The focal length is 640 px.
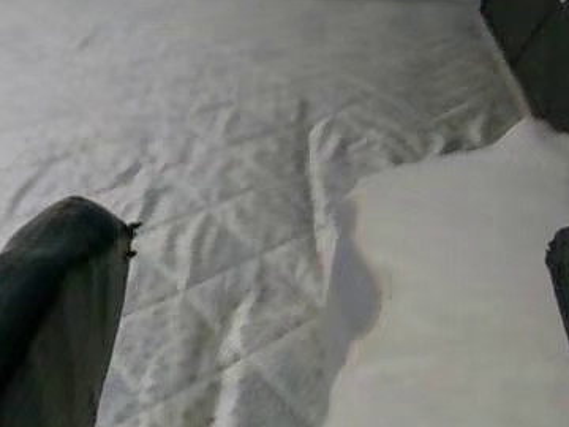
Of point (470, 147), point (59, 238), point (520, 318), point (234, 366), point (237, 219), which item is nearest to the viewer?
point (59, 238)

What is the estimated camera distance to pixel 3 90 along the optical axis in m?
0.916

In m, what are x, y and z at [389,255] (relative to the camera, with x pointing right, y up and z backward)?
(0.078, -0.031, -0.478)

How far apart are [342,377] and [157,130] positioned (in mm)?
521

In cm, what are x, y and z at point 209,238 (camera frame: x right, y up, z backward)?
(-7.9, -2.6, -68.4)

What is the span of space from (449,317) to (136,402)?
0.265m

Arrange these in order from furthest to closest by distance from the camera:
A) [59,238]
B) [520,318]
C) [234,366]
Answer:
[234,366]
[520,318]
[59,238]

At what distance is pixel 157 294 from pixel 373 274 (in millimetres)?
233

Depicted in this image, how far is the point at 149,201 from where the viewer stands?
729mm

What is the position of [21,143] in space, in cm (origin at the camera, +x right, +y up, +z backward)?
(-32.9, 8.7, -81.1)

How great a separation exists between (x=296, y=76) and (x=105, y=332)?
0.932m

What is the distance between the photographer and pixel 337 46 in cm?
108.6

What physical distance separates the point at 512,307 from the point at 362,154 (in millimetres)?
465

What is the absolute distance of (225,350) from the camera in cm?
56.8

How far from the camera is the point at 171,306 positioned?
0.603 metres

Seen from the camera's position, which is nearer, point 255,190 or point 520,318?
point 520,318

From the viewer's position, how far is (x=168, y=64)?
1.012 meters

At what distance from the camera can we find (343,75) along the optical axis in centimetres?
100.7

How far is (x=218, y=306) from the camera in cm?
60.8

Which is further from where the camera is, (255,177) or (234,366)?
(255,177)

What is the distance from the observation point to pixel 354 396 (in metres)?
0.396

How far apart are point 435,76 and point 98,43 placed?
0.547 metres

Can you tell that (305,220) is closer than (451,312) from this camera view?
No
